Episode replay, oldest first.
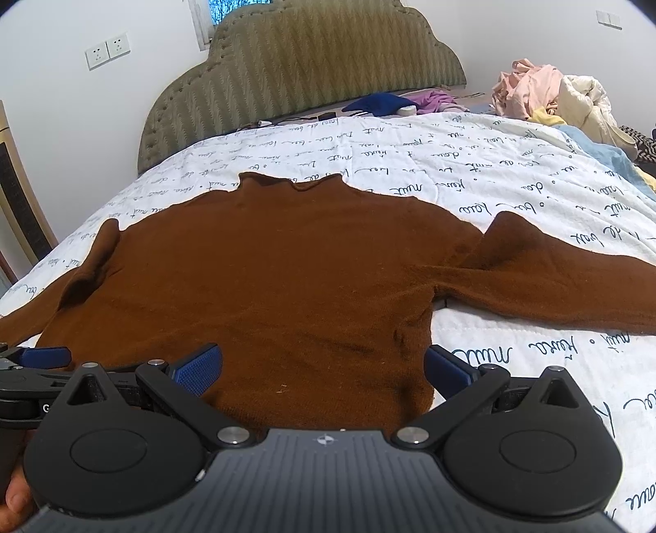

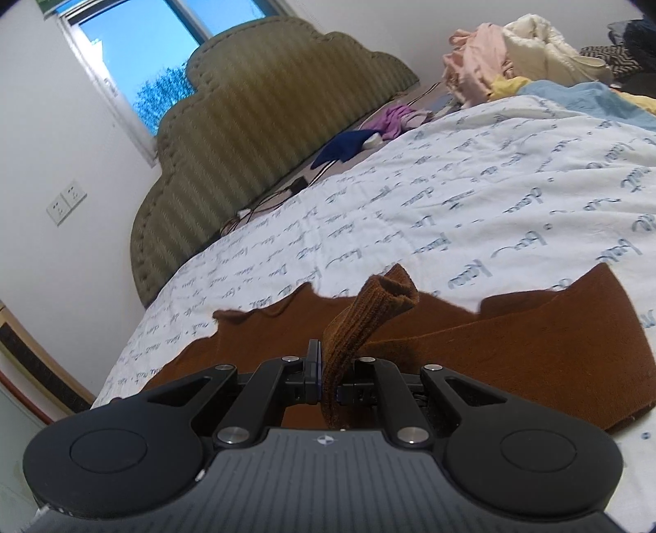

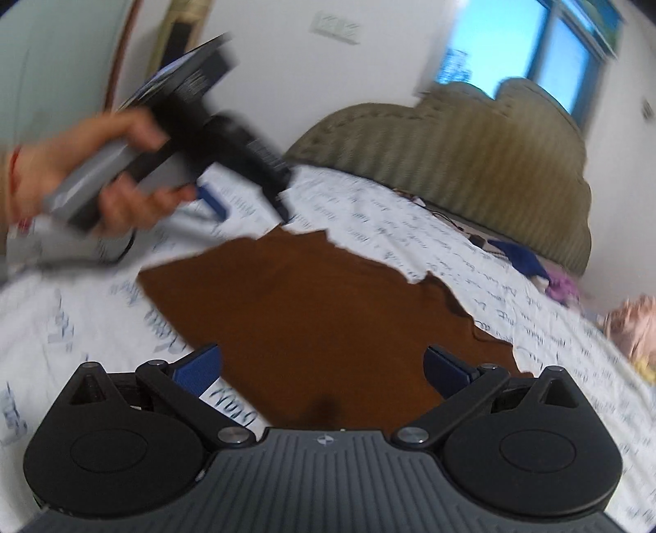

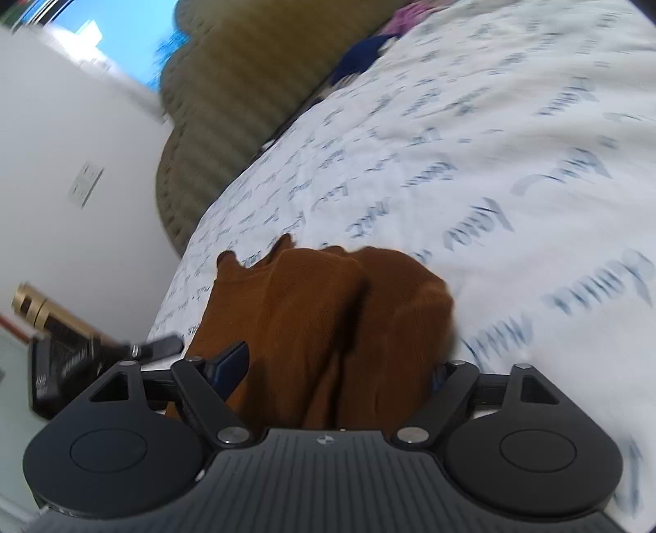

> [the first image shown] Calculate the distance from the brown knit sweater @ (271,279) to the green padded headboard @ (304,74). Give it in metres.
Straight line: 1.248 m.
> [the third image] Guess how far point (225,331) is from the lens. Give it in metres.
Looks like 0.226 m.
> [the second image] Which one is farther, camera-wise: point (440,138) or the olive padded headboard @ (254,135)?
Looks like the olive padded headboard @ (254,135).
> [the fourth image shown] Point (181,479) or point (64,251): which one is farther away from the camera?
Point (64,251) is further away.
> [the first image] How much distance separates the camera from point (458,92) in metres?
1.537 m or so.
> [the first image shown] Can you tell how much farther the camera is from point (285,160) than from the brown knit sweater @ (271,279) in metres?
Point (285,160) is 0.283 m farther back.
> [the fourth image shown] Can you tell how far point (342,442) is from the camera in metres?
Somewhere near 0.054 m.
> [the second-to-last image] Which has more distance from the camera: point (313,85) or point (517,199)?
Point (517,199), it's more distant.
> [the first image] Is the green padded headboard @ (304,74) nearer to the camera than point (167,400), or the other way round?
Point (167,400), it seems.
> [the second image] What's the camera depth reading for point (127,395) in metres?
Close to 0.411 m.
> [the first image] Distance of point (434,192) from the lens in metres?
Its depth is about 0.362 m.
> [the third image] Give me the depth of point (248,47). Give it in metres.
Depth: 0.798 m.
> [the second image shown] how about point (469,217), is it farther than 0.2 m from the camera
Yep.
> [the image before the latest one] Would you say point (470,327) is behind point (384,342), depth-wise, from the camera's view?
Yep.
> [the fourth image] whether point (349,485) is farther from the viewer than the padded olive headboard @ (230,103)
Nope.
